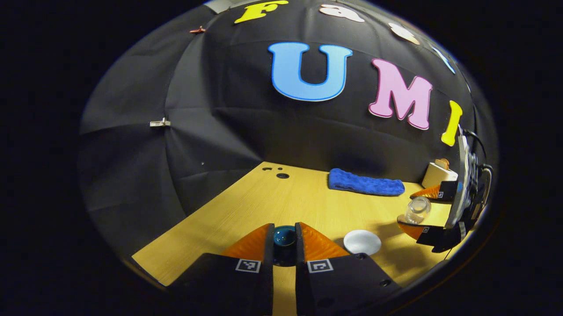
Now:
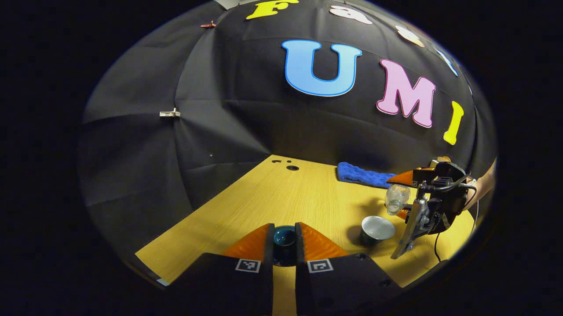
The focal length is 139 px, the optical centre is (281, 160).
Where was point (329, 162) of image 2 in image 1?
[322, 168]
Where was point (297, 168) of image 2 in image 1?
[287, 176]
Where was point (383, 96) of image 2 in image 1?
[376, 98]
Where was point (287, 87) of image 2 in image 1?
[274, 92]
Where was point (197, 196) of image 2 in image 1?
[189, 203]
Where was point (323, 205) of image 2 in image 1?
[310, 216]
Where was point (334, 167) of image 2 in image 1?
[326, 174]
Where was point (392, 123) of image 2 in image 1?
[386, 126]
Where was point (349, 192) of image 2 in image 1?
[338, 200]
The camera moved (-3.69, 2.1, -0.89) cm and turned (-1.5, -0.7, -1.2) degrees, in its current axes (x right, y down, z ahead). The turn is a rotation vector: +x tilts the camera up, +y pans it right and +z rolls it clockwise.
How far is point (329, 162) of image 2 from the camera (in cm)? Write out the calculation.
In image 1: (322, 168)
Lens distortion: small
Without the rotation = (322, 168) rotated by (1.5, 0.7, 1.2) degrees = (324, 165)
Shift in x = 324 - 329 = -5 px, too small to triangulate
Depth ≈ 63.7 cm
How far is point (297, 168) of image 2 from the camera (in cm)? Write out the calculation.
In image 1: (287, 176)
Lens distortion: small
Without the rotation = (287, 176) rotated by (1.5, 0.7, 1.2) degrees = (288, 172)
Shift in x = 288 - 297 = -9 px, too small to triangulate
Depth ≈ 59.5 cm
